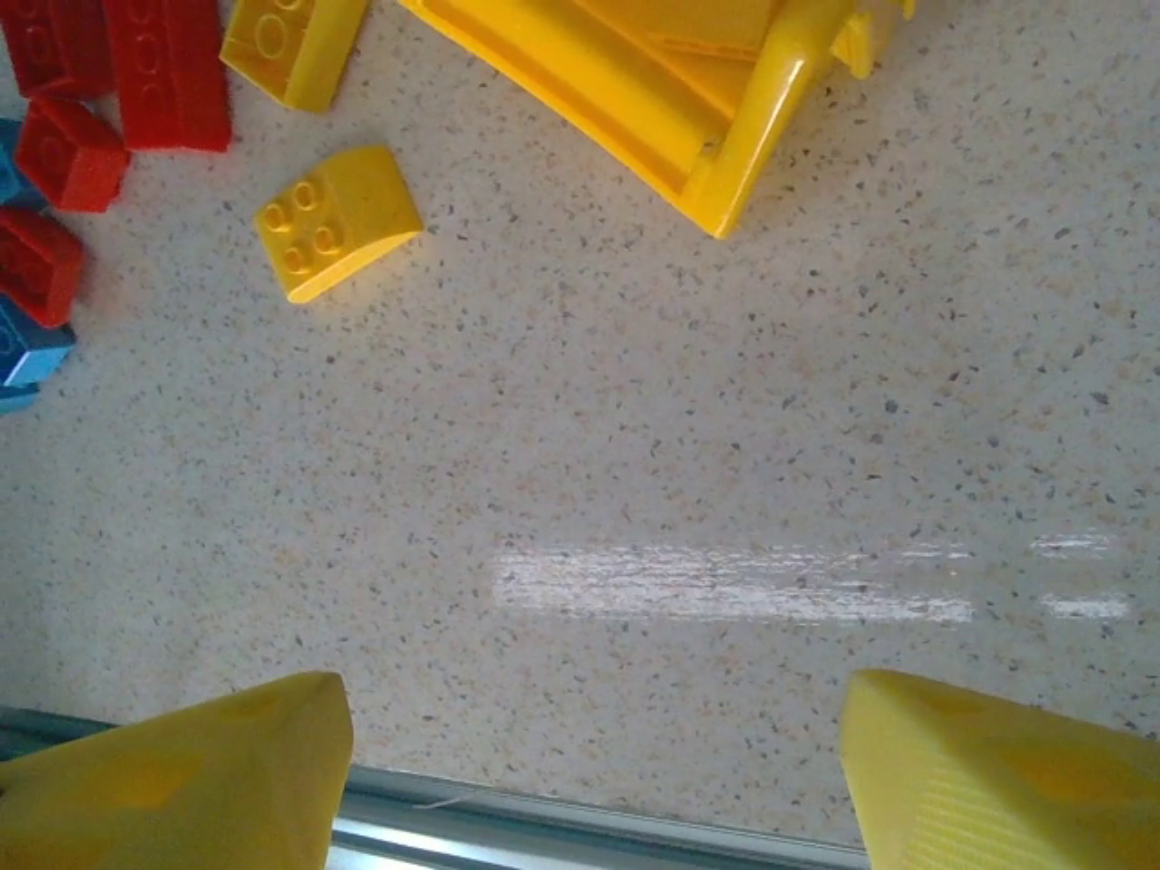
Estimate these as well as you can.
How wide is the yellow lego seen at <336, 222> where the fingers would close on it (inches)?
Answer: Just about 1.4 inches.
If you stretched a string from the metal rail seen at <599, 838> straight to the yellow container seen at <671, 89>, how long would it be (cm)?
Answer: That's roughly 27.8 centimeters.
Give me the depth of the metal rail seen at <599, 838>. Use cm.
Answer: That's 29.2 centimeters.
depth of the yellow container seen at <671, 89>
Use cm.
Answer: 17.1 centimeters, roughly.
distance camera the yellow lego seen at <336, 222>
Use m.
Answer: Somewhere near 0.239 meters.
